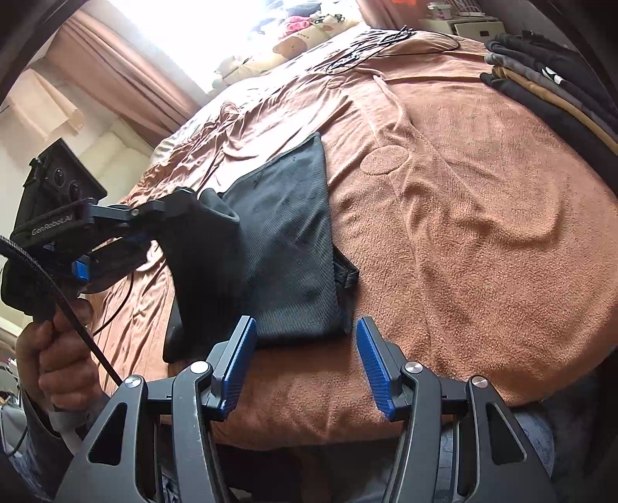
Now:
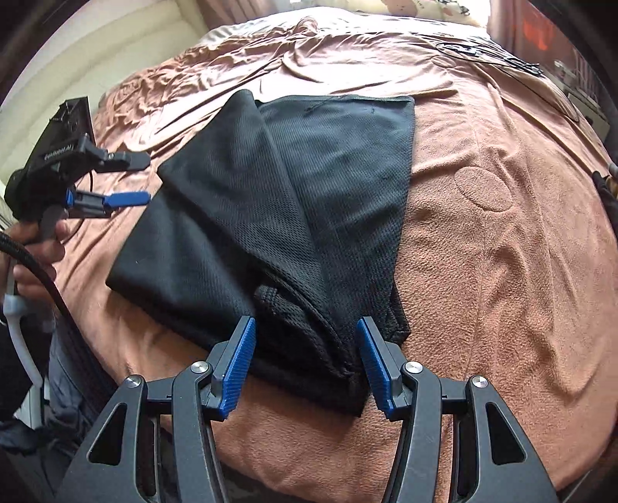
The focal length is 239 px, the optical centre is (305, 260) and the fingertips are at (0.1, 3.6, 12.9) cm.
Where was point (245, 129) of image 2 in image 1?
[218, 215]
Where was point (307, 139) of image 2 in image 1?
[261, 202]
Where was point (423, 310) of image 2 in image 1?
[366, 256]
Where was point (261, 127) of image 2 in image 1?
[228, 210]
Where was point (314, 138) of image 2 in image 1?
[265, 199]
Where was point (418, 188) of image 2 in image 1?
[337, 191]
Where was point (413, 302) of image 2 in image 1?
[358, 256]
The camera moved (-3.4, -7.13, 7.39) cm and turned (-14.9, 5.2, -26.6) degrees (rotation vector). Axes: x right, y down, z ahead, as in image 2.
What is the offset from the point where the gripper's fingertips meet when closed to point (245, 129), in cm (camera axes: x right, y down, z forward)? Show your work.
Same point in image 1: (218, 215)
Lens distortion: too large to triangulate
Depth by eye ~ 23.3 cm
Right of the camera ~ -6.8 cm
Down from the camera ~ -14.7 cm
From the fingertips = (right, down, depth) - fingertips = (-6.8, -14.7, 23.3) - (0.1, 3.6, 12.9) = (-6.9, -18.3, 10.4) cm
Is that point where the fingertips would close? no
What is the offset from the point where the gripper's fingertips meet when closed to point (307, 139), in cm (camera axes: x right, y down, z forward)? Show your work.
Same point in image 1: (261, 202)
Lens distortion: too large to triangulate
Depth by eye ~ 24.5 cm
Right of the camera ~ 0.2 cm
Down from the camera ~ -13.7 cm
From the fingertips = (right, down, depth) - fingertips = (0.2, -13.7, 24.5) - (0.1, 3.6, 12.9) = (0.1, -17.3, 11.6) cm
Is that point where the fingertips would close? no
